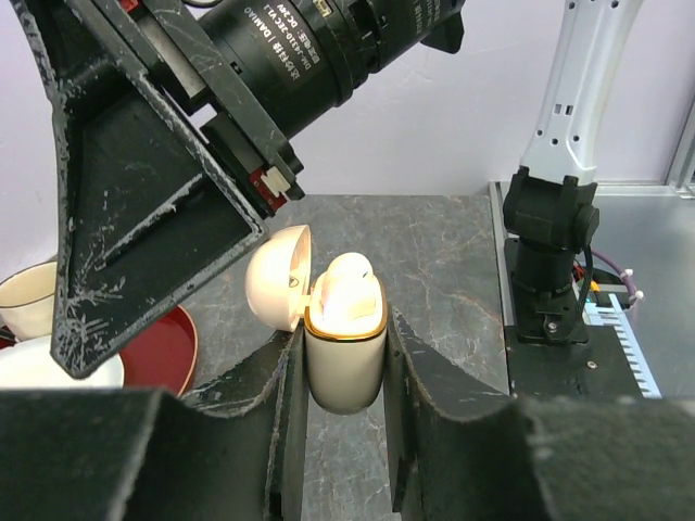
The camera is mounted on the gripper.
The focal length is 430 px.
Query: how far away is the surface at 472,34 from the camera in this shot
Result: ~0.648 meters.
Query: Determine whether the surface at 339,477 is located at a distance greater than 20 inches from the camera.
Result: No.
